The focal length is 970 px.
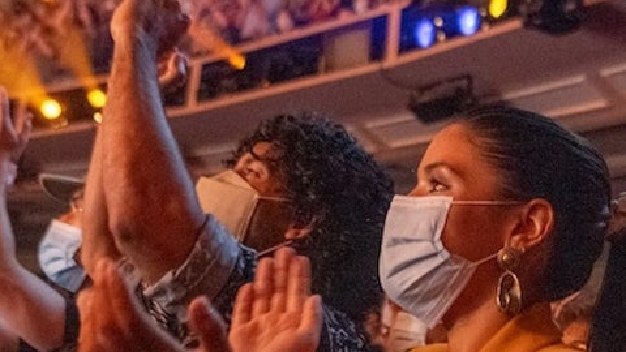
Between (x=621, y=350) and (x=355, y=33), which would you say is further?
(x=355, y=33)

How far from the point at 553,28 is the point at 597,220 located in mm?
4144

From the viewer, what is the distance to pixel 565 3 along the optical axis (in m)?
5.21

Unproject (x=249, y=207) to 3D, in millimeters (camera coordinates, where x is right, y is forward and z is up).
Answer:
(-107, 1759, -56)

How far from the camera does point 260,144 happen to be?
181cm

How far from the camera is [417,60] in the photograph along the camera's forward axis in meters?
6.22

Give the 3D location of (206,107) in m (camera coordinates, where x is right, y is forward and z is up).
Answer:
(-0.78, 7.64, 0.52)

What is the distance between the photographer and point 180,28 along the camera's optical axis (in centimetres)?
176

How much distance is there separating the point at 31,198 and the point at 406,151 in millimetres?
4251

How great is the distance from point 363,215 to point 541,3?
3.74m

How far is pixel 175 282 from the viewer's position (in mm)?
1475

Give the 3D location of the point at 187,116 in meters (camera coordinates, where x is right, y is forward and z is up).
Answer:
(-0.95, 7.85, 0.46)

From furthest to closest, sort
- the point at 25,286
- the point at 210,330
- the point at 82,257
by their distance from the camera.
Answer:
the point at 25,286 > the point at 82,257 > the point at 210,330

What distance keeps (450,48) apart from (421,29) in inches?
19.8

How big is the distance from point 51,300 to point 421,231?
1.08 metres

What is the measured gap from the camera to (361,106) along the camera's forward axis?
699 centimetres

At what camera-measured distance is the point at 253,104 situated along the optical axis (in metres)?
7.42

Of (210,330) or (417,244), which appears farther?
(417,244)

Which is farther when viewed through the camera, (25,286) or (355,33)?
(355,33)

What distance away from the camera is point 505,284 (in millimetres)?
1214

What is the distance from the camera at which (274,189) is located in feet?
5.80

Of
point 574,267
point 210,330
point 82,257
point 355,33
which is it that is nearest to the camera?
point 210,330

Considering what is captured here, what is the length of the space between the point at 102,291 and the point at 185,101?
7.14m
